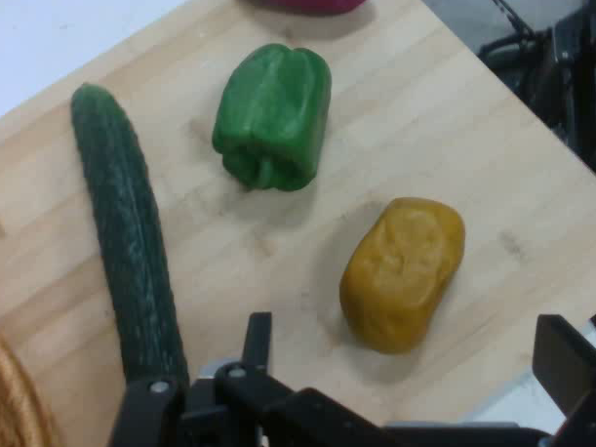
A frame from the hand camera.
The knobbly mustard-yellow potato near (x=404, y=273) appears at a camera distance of 32.6 cm.
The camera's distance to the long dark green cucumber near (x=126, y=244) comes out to 36.4 cm.
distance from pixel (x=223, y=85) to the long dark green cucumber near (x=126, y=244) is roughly 13.8 cm
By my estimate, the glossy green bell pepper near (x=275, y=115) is 35.0 cm from the camera.
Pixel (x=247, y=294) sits 37.4 cm from the camera.
